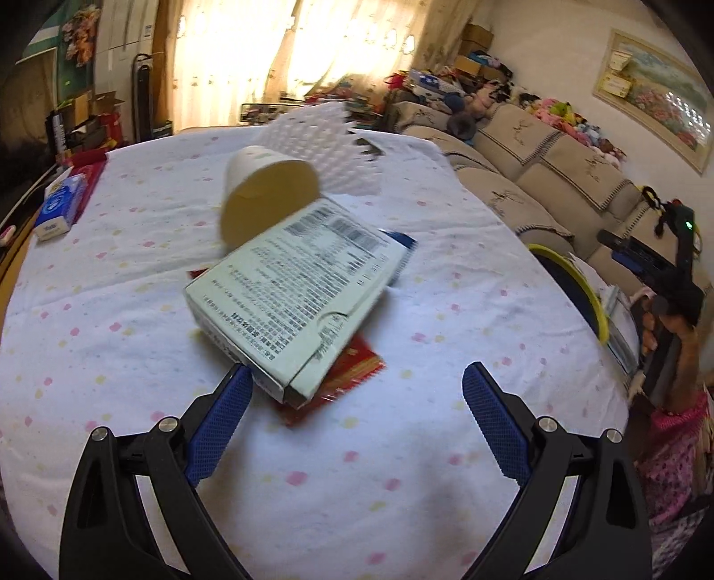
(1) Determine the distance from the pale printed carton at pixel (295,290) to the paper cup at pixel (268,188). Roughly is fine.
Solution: 8 cm
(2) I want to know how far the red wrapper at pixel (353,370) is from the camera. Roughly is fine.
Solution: 15 cm
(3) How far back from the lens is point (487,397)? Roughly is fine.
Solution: 9 cm
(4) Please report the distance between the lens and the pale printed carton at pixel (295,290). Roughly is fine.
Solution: 13 cm
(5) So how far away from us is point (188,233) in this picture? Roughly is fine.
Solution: 19 cm
